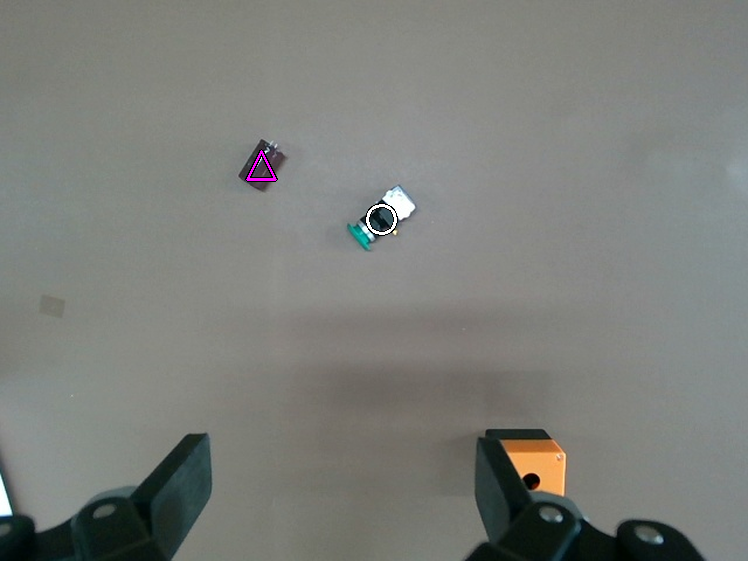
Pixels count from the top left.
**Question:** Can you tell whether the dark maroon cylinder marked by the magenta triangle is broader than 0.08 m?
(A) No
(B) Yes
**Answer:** A

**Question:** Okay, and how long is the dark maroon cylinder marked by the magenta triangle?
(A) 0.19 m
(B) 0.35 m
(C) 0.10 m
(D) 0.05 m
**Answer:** D

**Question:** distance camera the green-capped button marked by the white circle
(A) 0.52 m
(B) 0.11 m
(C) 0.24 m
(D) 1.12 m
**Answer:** A

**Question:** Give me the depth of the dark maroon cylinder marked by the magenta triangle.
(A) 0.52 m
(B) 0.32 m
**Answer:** A

